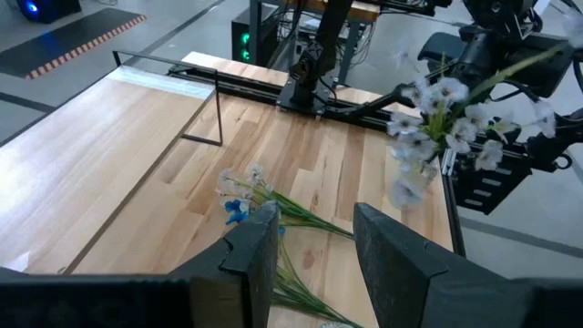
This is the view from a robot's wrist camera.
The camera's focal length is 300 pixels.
The camera is separated from the surface at column 367, row 87 by 258 cm.
The distance between the camera and the surface at column 15, row 35 comes out to 256 cm.
The surface at column 172, row 32 lies at roughly 297 cm from the camera.
The surface at column 342, row 257 lies at roughly 49 cm from the camera.
Of the two, the surface at column 179, row 56 and the surface at column 126, row 125, the farther is the surface at column 179, row 56.
